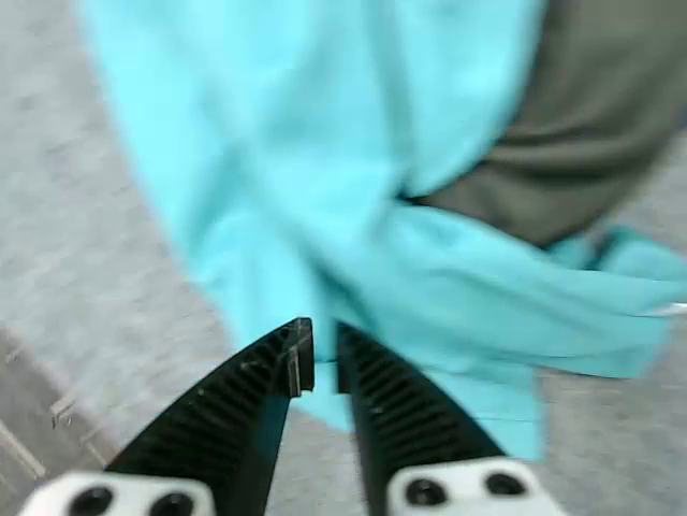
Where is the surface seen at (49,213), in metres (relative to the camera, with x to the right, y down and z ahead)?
(-0.135, -0.019, 0.237)

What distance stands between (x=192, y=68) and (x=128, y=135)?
0.140 ft

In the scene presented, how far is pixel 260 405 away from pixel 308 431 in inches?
6.70

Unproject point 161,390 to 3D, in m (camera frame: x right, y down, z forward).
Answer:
(-0.088, 0.072, 0.256)

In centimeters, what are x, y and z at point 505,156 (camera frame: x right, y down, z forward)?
(6.9, -3.8, 19.4)

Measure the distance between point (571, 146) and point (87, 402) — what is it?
10.34 inches

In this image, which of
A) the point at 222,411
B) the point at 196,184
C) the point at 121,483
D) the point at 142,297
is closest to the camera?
the point at 121,483

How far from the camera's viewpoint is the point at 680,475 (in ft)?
0.815

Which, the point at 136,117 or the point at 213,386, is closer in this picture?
the point at 213,386

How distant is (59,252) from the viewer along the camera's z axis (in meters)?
0.242

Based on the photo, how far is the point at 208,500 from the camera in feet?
0.237

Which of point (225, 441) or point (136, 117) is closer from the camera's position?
point (225, 441)

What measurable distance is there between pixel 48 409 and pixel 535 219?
0.262m

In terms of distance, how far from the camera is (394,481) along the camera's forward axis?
0.243ft

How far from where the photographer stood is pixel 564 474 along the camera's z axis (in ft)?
0.827

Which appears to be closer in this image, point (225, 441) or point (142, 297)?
point (225, 441)

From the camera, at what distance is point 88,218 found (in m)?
0.237

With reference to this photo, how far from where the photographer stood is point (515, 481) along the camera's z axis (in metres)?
0.074

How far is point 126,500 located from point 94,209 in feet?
0.633

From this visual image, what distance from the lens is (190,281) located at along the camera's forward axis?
0.240m

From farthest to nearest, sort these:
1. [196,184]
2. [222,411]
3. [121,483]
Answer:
[196,184], [222,411], [121,483]

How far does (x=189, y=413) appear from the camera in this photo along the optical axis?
3.69 inches

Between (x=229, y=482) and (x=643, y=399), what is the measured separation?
0.772ft
